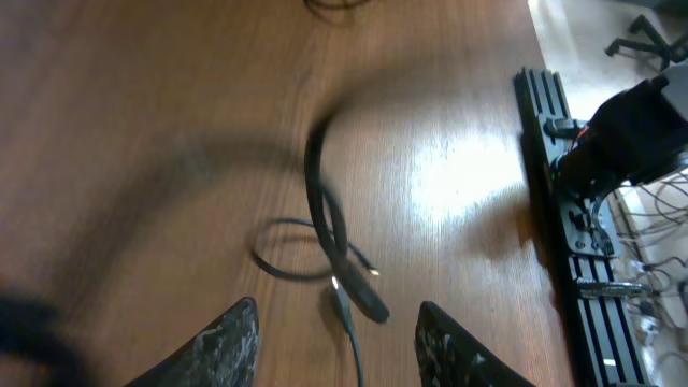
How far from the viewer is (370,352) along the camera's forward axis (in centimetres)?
33.8

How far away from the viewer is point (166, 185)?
378 mm

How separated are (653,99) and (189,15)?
563mm

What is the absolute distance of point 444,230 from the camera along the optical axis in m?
0.410

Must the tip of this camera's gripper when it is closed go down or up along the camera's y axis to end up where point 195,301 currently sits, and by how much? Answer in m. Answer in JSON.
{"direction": "down", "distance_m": 0.069}

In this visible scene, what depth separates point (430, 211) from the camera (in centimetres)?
41.9

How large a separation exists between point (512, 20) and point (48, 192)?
73.0cm

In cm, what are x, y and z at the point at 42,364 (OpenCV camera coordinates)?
(-25.5, 14.4, 29.2)

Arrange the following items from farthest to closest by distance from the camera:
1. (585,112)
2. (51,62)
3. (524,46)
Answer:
1. (585,112)
2. (524,46)
3. (51,62)

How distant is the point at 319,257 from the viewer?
37.1 cm

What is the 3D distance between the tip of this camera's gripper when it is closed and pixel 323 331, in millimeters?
264

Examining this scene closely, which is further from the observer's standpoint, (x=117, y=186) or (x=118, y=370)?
(x=117, y=186)

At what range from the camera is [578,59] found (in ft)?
6.716

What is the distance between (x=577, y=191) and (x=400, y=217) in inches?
8.69

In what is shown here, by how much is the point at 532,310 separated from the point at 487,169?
180 millimetres

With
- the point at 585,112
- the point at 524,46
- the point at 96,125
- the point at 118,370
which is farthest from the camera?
the point at 585,112

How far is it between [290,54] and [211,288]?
1.094 feet

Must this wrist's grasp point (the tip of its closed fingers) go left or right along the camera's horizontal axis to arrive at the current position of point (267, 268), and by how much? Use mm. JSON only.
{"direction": "left", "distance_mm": 78}

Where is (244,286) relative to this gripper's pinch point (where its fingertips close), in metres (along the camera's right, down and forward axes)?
(-0.098, 0.058, 0.250)

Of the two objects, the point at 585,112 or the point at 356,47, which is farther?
the point at 585,112

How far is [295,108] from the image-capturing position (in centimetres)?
45.4

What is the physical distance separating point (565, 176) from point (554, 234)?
2.86 inches

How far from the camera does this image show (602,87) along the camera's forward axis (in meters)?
1.967

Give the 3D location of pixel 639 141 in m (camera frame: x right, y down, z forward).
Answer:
(0.279, -0.050, 0.327)

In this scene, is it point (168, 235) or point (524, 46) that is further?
point (524, 46)

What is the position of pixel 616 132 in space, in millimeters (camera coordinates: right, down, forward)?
(269, -61, 343)

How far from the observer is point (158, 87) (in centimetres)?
43.4
